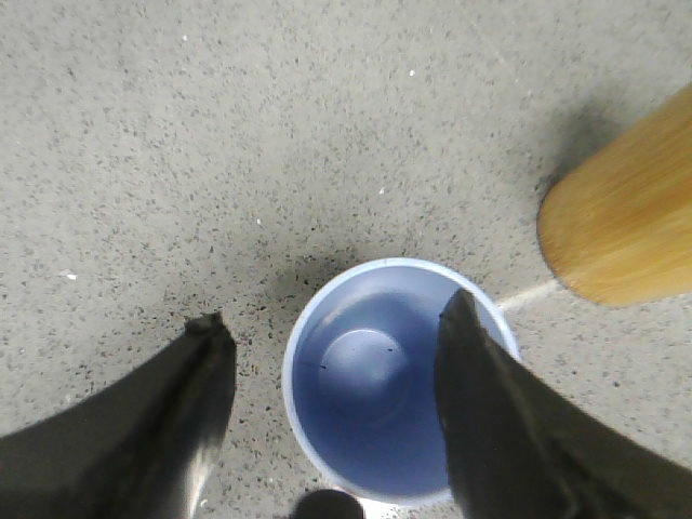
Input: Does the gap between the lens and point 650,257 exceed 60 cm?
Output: No.
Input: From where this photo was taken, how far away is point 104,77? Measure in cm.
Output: ~30.5 cm.
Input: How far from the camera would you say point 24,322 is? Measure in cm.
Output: ~26.7 cm.
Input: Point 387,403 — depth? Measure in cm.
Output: ~26.4 cm.
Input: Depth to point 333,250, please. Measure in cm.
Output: ~29.0 cm.
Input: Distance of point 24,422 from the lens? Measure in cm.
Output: ~25.5 cm.
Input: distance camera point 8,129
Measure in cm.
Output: ~29.2 cm.
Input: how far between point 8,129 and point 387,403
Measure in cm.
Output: ~25.1 cm.
